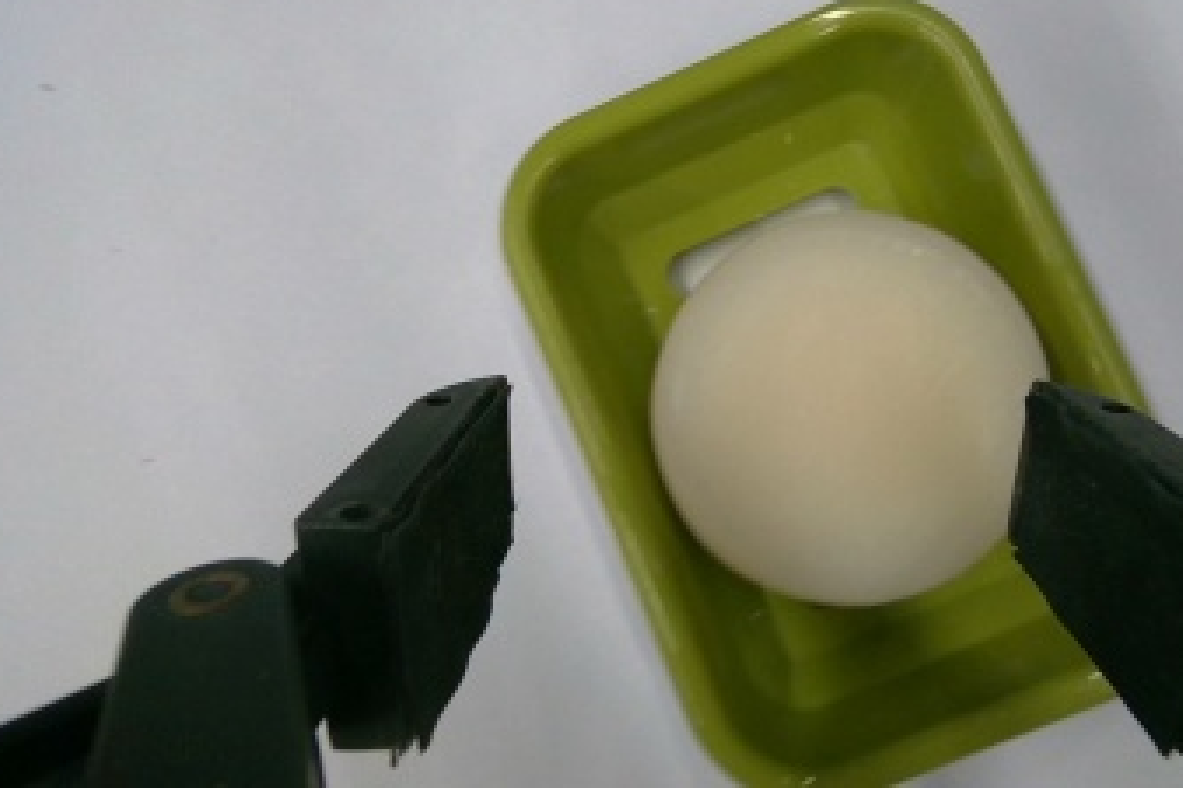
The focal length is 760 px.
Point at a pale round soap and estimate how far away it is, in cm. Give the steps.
Location: (841, 408)
Edge pixels: (792, 598), (891, 215)
Apparent size = sqrt((891 - 792)**2 + (598 - 215)**2) = 396 px
True size ~ 6.7 cm
Distance = focal length * true size / apparent size = 760 * 6.7 / 396 = 12.9 cm
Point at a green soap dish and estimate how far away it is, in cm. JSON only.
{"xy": [579, 211], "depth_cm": 15.1}
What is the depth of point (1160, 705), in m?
0.070
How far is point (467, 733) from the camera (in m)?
0.170
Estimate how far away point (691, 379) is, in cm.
13.0
